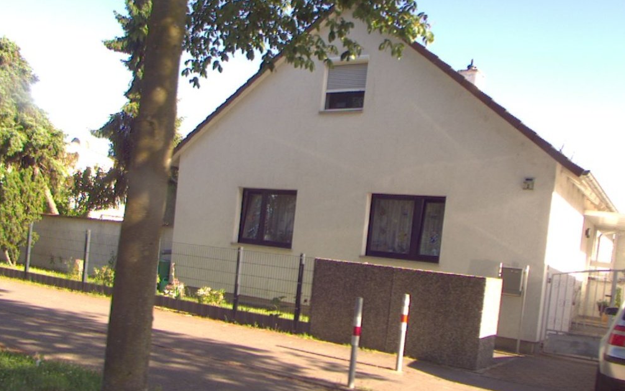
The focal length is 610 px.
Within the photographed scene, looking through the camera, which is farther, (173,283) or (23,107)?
(23,107)

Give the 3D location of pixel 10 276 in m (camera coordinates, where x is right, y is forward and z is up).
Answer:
(-6.97, 13.86, -1.78)

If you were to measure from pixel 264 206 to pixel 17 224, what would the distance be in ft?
23.7

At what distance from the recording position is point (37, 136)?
17.4 metres

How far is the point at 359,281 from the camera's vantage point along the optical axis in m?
9.34

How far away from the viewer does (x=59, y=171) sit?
57.8ft

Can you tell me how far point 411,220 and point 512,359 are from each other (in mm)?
3573

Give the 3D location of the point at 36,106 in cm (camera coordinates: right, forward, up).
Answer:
(-856, 1934, 263)

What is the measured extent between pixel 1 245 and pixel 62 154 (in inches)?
135

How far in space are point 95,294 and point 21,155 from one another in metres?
8.29

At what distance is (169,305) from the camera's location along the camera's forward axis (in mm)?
11260

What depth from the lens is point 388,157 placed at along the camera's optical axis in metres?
12.4

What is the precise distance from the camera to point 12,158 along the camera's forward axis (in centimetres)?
1815

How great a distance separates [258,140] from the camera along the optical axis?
1409cm

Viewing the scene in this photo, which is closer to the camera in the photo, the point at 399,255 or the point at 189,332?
the point at 189,332

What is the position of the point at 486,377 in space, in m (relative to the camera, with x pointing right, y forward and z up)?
(2.34, 8.05, -2.33)

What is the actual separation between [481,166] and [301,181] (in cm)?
385

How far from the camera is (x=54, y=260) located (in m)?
17.8

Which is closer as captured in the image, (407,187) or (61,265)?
(407,187)

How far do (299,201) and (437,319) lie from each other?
5.34 meters

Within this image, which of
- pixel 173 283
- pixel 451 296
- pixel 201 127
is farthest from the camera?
pixel 201 127

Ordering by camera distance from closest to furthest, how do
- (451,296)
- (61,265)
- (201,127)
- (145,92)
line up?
(145,92)
(451,296)
(201,127)
(61,265)

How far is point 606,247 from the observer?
18.2m
